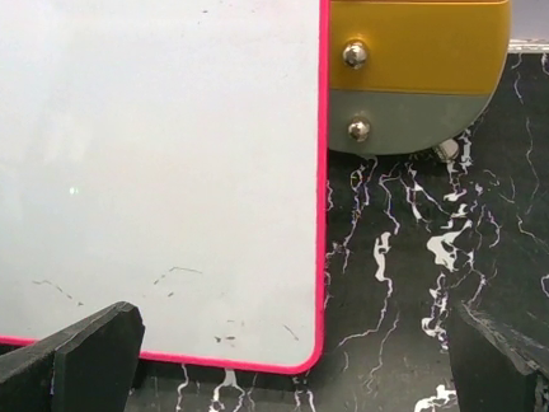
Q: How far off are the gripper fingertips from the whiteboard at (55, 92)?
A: approximately 306 mm
